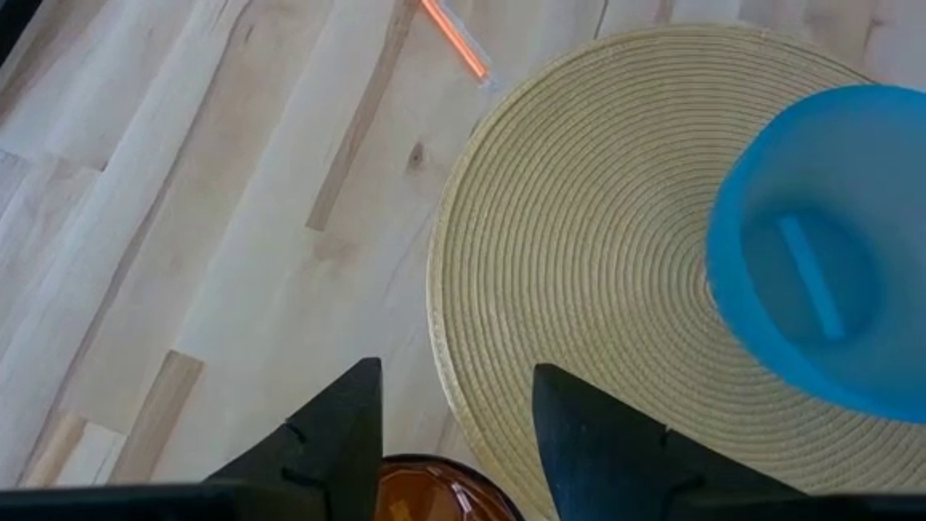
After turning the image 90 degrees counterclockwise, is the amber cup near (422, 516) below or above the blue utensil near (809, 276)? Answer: below
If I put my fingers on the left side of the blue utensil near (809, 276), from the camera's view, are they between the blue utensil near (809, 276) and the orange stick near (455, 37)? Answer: yes
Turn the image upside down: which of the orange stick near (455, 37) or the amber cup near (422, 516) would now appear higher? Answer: the amber cup
